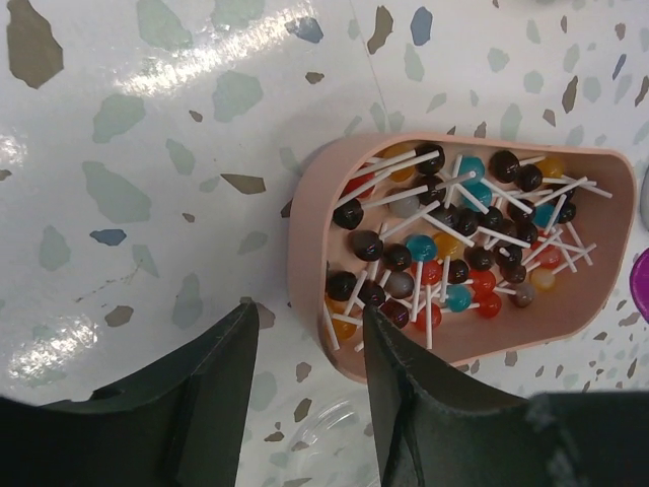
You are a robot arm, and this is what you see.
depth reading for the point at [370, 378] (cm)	12
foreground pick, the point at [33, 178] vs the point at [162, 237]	point at [33, 178]
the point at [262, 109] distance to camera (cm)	16
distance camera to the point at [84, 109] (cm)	13
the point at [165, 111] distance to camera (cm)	14
